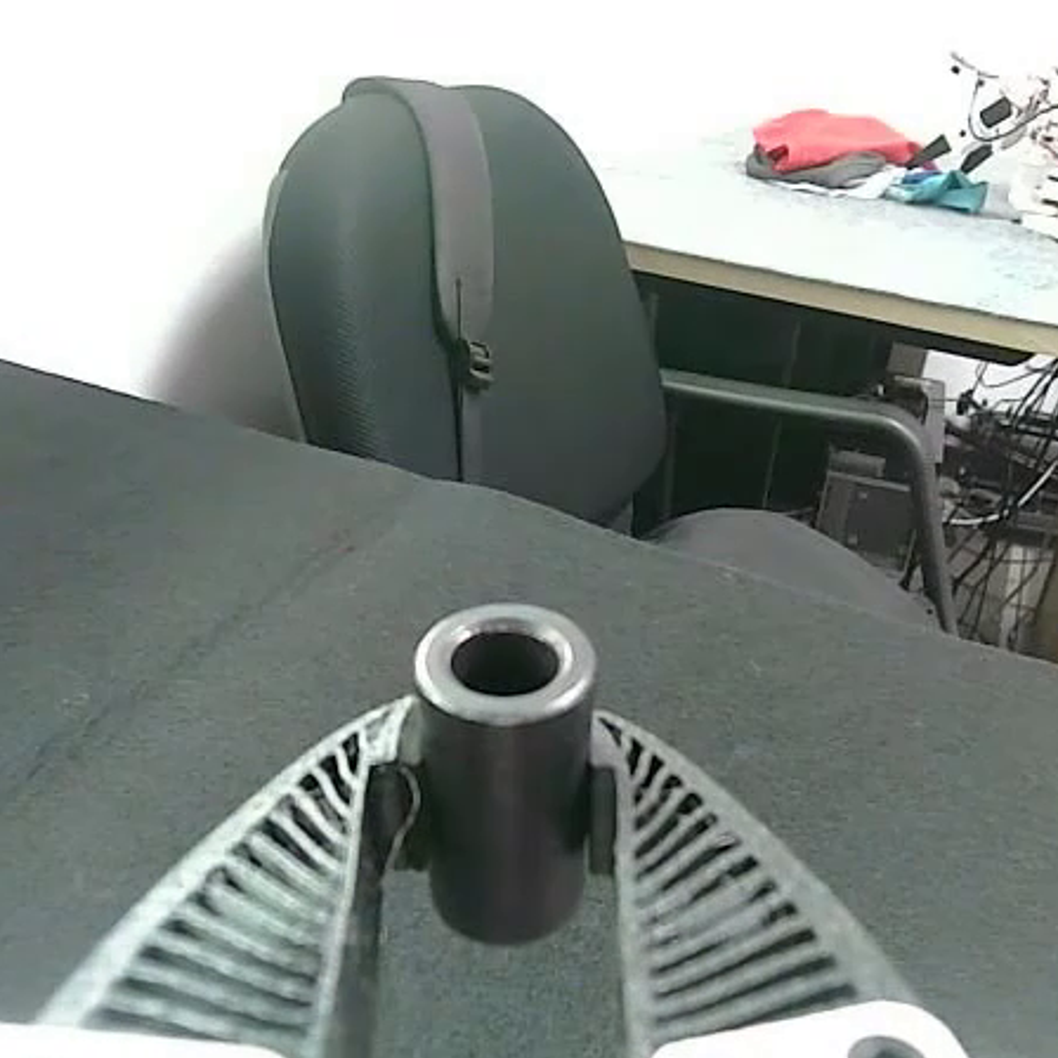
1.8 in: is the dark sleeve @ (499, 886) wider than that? no
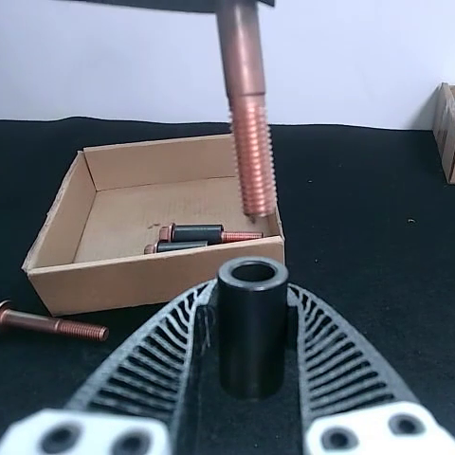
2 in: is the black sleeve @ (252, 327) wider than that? no
